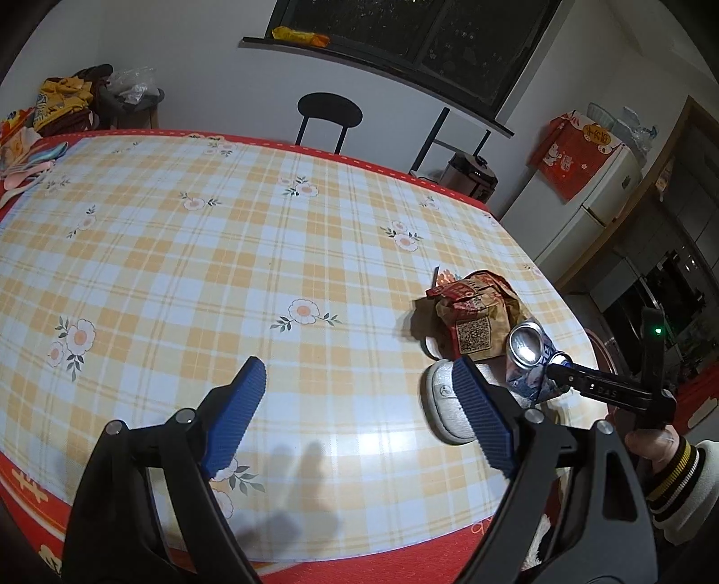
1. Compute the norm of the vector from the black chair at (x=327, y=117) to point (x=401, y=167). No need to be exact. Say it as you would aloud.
Sixty-nine centimetres
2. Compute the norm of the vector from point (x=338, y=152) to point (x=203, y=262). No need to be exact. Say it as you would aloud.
Eighty-nine centimetres
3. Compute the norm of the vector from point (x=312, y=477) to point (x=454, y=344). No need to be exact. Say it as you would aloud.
Nineteen centimetres
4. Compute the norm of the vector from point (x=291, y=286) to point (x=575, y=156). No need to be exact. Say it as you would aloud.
One hundred eighty-three centimetres
